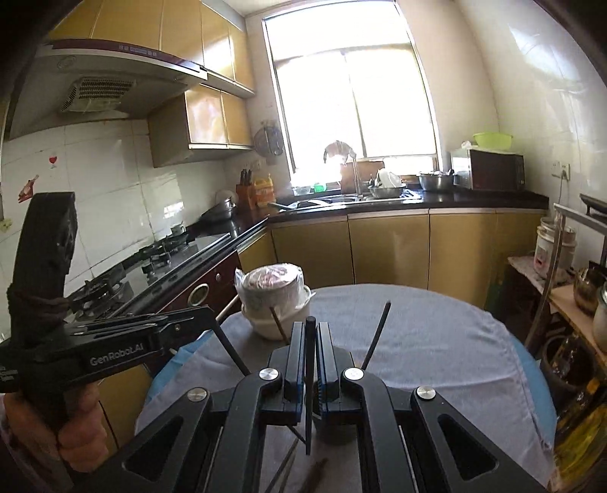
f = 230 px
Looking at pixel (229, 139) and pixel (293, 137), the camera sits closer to pixel (229, 139).
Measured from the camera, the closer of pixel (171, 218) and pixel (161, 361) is pixel (161, 361).
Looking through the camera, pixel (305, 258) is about 1.28 m away.
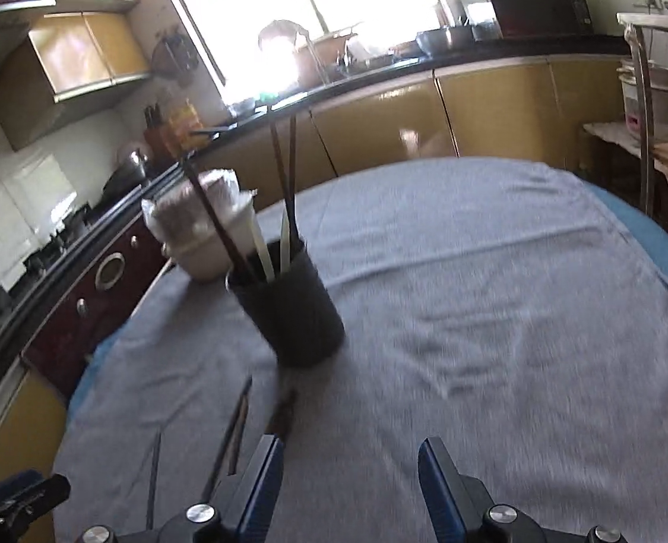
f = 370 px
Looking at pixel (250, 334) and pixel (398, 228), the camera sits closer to pixel (250, 334).
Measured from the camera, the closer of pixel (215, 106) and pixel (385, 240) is pixel (385, 240).
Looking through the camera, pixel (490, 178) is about 0.53 m away.
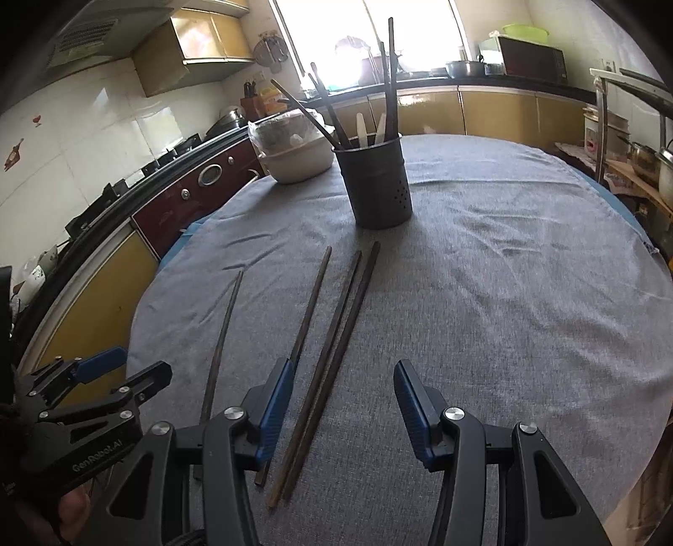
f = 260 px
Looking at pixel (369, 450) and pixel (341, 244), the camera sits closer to pixel (369, 450).
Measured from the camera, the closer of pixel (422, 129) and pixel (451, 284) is pixel (451, 284).
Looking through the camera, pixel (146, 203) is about 0.43 m away.
